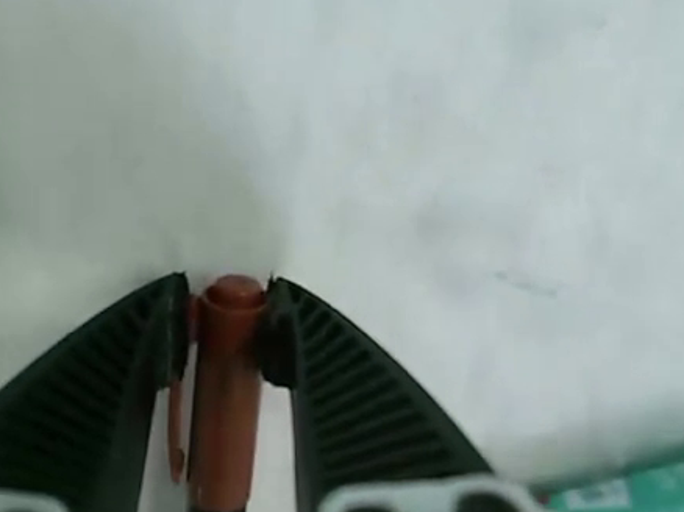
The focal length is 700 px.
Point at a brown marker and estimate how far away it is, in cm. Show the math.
Location: (227, 314)
Opposite edges: (192, 415), (258, 416)
Apparent span = √((258 − 192)² + (416 − 415)²) = 66 px
True span ≈ 1.2 cm
Distance = focal length × true span / apparent span = 700 × 1.2 / 66 = 12.7 cm
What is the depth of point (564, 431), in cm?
15.6
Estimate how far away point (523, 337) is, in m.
0.152
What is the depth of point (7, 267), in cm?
14.9
